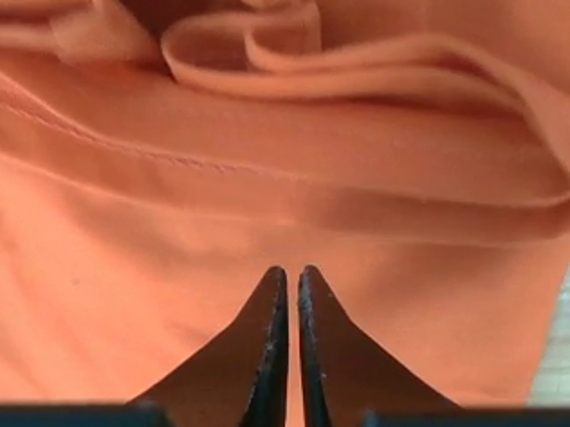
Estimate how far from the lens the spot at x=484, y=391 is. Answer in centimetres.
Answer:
Maybe 17.6 centimetres.
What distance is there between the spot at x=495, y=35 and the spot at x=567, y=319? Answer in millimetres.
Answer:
About 80 millimetres, straight-line.
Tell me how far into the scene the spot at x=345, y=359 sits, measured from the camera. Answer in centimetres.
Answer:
Roughly 9.6 centimetres.
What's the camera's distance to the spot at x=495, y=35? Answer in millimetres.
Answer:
Somewhere near 145 millimetres.
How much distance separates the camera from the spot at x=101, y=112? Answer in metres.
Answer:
Maybe 0.152 metres.
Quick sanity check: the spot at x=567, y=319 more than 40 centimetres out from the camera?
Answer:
nope
